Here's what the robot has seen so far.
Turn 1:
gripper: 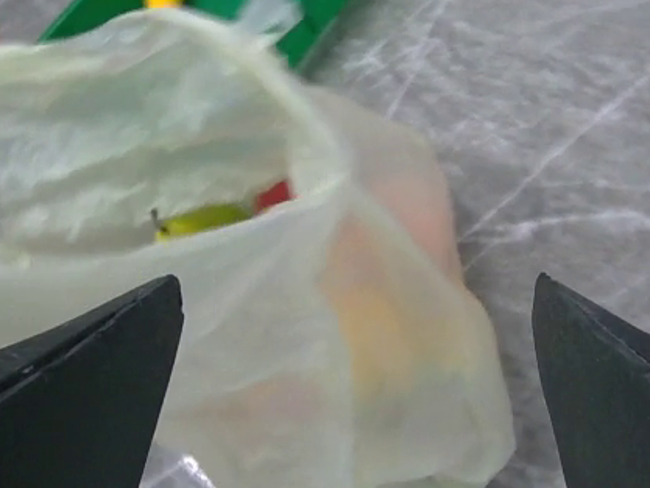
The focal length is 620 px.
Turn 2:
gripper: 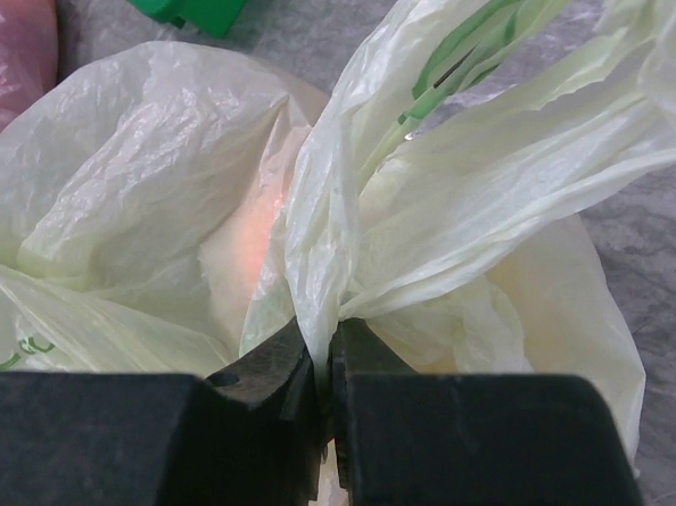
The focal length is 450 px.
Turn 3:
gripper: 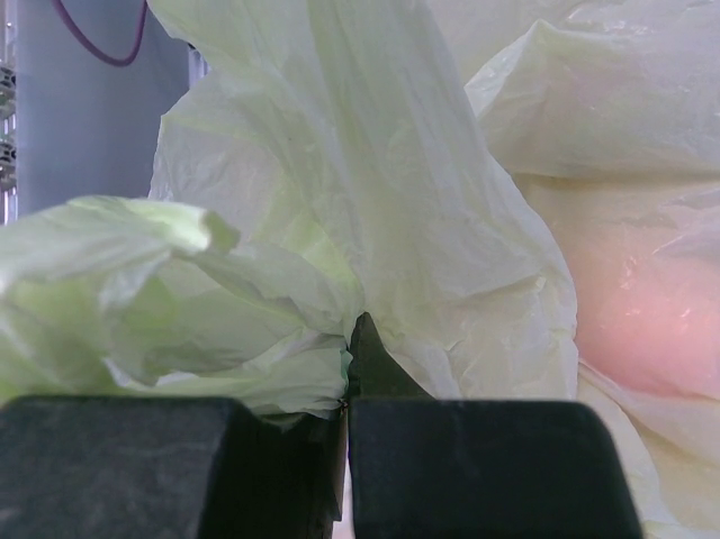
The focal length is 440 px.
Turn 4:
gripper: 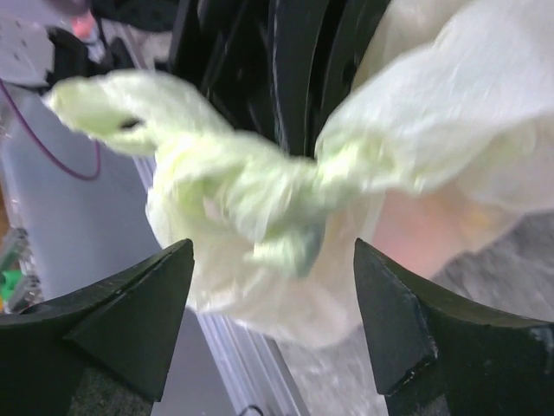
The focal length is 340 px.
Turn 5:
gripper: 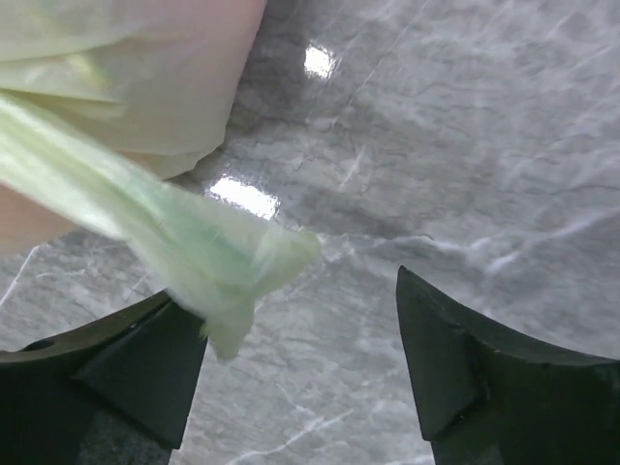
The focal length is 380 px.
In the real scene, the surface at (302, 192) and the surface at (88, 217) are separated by 13 centimetres, point to point.
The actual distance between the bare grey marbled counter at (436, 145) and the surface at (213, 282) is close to 14 centimetres.
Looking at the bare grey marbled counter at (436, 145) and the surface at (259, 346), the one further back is the surface at (259, 346).
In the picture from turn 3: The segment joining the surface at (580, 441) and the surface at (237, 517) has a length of 3 centimetres.
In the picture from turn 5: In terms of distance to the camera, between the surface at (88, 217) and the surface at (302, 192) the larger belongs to the surface at (302, 192).
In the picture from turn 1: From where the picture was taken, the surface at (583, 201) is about 44 centimetres away.
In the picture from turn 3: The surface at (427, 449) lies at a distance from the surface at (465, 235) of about 12 centimetres.
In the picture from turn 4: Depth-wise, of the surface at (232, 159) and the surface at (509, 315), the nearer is the surface at (509, 315).
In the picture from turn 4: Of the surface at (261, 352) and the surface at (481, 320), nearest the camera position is the surface at (481, 320).
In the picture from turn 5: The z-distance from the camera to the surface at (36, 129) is 11 centimetres.
